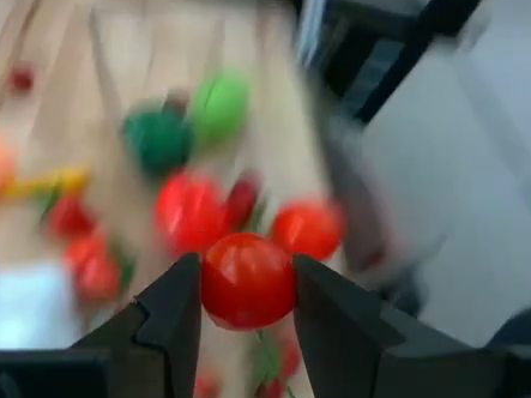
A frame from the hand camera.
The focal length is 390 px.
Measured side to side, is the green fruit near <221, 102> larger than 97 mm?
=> no
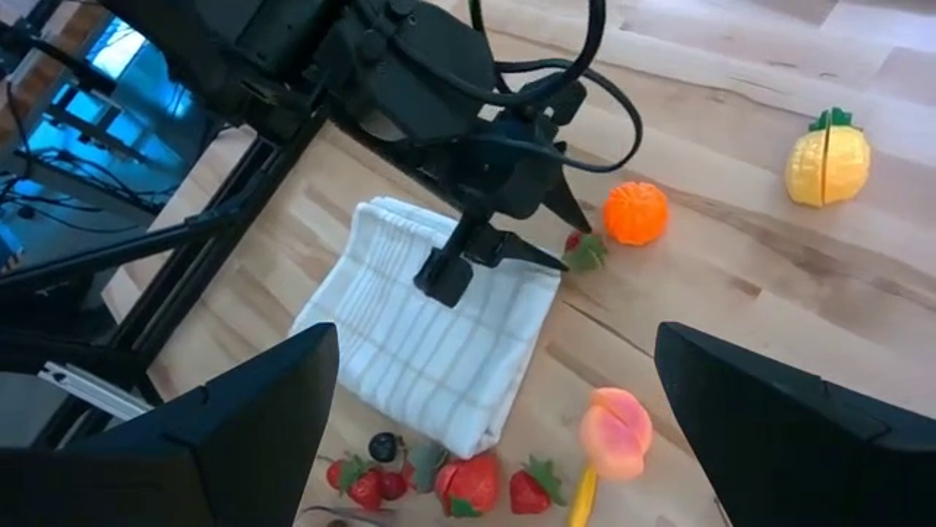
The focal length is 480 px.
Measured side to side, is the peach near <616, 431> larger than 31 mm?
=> yes
